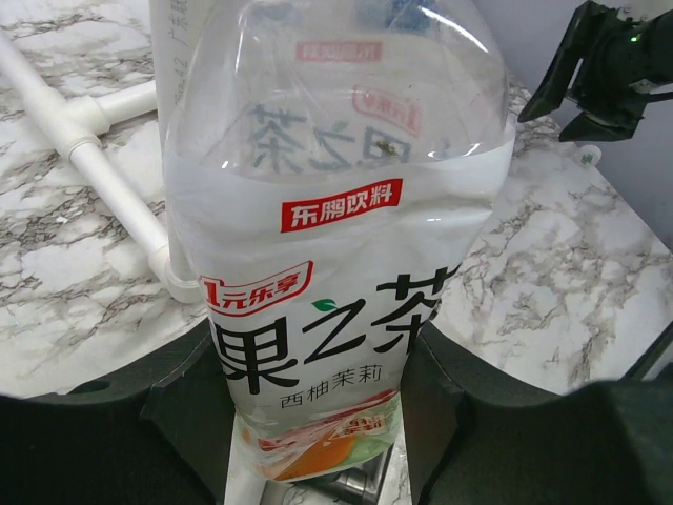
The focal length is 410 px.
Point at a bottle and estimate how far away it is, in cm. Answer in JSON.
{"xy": [340, 144], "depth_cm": 7.5}
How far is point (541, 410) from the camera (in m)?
0.043
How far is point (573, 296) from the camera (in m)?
0.477
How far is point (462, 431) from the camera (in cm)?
6.4
